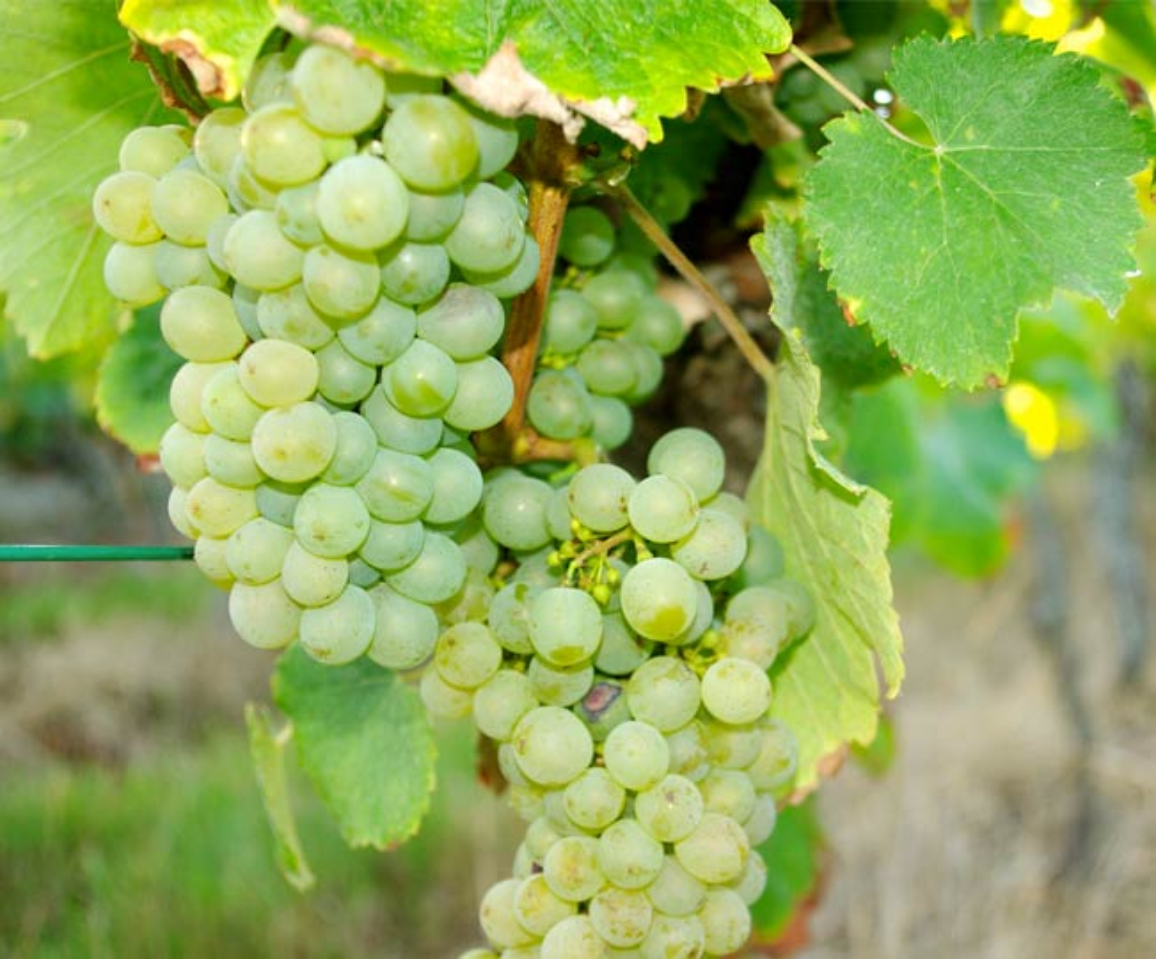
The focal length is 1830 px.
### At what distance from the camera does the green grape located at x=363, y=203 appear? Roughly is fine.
27 cm

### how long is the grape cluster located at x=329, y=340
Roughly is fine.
10 cm

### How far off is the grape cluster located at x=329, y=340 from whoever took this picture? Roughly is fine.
29 cm

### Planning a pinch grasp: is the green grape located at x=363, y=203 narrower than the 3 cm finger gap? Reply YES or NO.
YES

